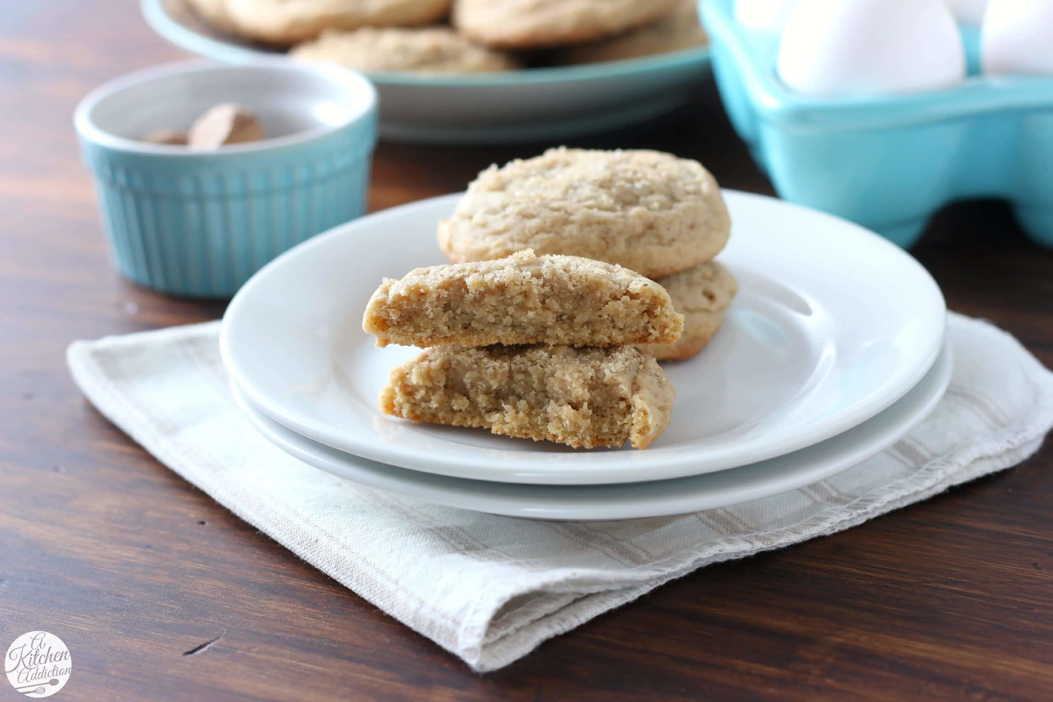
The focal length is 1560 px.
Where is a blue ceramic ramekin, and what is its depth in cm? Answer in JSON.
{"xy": [232, 182], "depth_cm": 48.5}
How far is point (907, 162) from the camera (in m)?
0.486
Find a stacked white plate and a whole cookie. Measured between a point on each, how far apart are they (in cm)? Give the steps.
Stacked white plate: pixel (732, 402), depth ≈ 40.2 cm
Whole cookie: pixel (592, 210), depth ≈ 40.9 cm
Offset across the image ≈ 6.1 cm
Depth offset = 40.9 - 40.2 = 0.7 cm
Distance = sqrt(offset across the image^2 + depth offset^2) = sqrt(6.1^2 + 0.7^2) = 6.1 cm
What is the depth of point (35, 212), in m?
0.570
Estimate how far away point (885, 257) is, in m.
0.433
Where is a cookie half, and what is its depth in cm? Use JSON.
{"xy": [523, 303], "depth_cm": 37.3}
